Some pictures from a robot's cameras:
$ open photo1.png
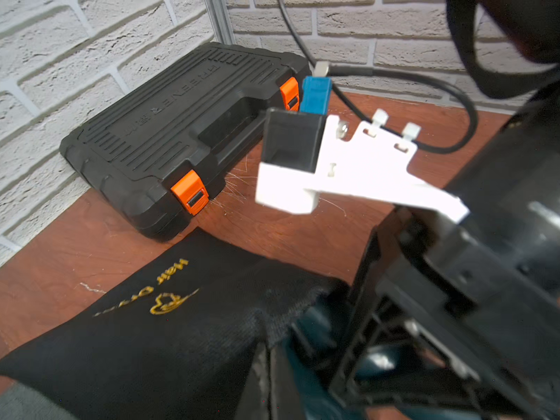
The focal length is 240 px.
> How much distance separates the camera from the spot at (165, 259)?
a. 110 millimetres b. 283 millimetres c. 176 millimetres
b.
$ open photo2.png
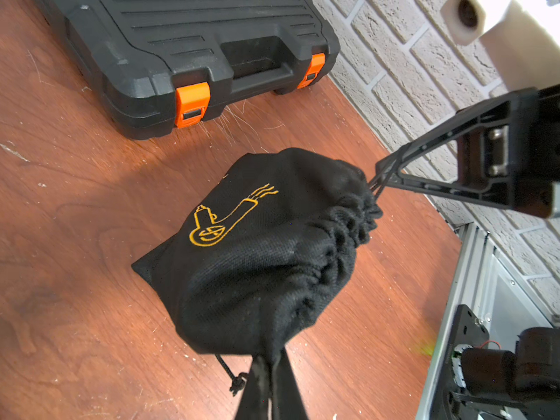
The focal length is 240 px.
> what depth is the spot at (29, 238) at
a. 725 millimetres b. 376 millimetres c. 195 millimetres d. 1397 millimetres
c.
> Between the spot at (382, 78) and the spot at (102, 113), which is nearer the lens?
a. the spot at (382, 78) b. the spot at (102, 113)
b.
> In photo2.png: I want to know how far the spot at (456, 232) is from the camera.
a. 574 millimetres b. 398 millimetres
a.
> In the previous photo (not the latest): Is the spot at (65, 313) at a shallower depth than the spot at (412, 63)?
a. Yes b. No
a.
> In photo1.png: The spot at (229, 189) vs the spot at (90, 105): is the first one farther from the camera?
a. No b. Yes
a.
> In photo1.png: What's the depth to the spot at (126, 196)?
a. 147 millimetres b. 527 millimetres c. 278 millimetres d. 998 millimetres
c.
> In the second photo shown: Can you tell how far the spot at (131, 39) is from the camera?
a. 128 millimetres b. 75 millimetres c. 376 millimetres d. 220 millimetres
d.
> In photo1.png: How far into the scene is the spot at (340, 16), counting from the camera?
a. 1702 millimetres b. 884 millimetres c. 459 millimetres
c.
